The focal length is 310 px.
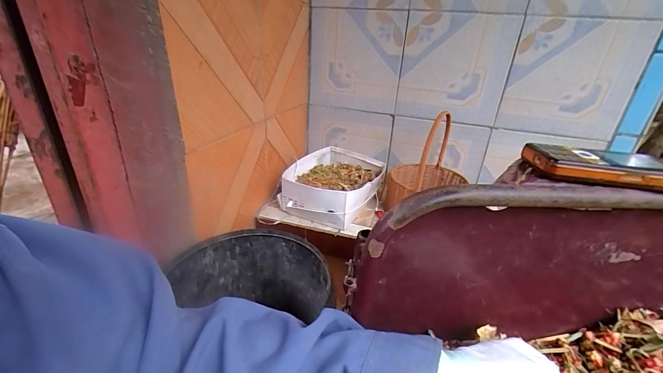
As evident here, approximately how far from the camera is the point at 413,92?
3.025 ft

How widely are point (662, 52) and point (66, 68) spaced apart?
119.5cm

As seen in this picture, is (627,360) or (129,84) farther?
(129,84)

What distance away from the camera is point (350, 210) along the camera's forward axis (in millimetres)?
782

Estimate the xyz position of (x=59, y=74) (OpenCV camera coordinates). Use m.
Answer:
(-0.411, -0.170, 0.464)

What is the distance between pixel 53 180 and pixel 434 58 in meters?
0.92

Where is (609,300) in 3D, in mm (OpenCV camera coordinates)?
(360, 148, 397)

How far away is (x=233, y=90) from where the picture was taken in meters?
0.66

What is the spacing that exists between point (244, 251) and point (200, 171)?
19.6 cm

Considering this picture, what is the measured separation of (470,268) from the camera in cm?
31.4

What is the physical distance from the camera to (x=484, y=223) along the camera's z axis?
0.29 meters

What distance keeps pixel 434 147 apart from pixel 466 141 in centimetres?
9.7

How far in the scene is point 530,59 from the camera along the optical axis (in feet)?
2.63

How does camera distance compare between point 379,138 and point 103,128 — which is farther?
point 379,138

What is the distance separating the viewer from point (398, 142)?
1030 millimetres

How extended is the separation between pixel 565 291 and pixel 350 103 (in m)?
0.73

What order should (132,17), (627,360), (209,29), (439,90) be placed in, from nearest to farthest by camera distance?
(627,360) → (132,17) → (209,29) → (439,90)

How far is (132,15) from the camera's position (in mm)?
466

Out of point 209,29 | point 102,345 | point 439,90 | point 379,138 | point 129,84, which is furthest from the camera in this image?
point 379,138

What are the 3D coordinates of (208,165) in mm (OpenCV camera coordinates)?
(-261, -46, 653)

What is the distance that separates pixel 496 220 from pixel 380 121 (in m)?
0.75

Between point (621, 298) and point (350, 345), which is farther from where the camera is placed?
point (621, 298)

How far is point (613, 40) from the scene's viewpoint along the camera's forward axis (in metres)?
0.72
